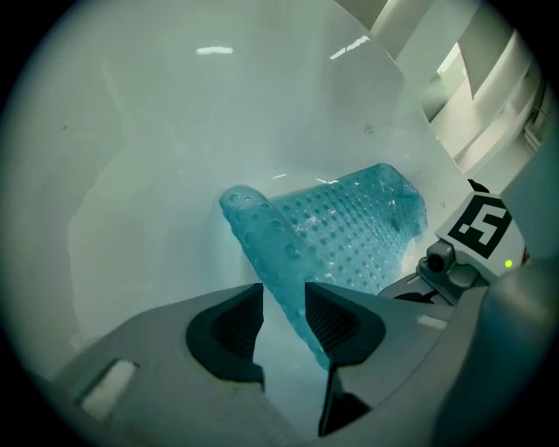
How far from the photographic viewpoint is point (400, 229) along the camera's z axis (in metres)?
0.468

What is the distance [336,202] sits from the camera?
405 mm

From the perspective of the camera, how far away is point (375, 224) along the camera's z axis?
0.417m

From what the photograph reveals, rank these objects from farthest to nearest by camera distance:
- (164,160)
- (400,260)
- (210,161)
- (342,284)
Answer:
(400,260), (342,284), (210,161), (164,160)

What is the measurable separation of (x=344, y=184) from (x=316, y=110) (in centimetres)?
27.6

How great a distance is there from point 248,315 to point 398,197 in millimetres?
691

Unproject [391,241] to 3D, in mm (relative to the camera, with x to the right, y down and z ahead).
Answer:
(421, 78, 414)

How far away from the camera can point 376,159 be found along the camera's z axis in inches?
15.72

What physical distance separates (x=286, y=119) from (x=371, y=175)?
41.2 cm

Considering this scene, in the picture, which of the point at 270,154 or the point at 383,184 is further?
the point at 383,184

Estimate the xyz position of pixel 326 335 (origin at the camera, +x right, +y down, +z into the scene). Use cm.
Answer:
(2.9, 7.3, 6.6)

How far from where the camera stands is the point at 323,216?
0.362 meters

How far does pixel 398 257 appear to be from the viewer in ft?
1.277

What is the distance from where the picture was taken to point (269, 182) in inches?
12.94

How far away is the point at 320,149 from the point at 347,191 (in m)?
0.192

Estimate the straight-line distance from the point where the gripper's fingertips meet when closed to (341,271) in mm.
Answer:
253

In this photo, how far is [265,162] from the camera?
0.980ft

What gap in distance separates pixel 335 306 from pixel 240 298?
0.055 metres

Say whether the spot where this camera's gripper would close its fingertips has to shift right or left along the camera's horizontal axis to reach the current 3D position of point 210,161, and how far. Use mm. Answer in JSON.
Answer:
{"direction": "left", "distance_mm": 138}

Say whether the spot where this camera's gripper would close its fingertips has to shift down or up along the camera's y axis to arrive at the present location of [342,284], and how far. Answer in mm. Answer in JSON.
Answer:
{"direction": "down", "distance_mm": 102}

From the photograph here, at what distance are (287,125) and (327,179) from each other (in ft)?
0.760

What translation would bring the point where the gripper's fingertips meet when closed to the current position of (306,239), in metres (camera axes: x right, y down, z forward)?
(0.052, -0.008, 0.204)

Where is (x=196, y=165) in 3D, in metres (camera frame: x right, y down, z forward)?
(-0.145, -0.095, 0.192)

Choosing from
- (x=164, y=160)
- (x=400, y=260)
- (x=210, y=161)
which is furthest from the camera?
(x=400, y=260)

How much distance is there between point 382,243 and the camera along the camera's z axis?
39.0 cm
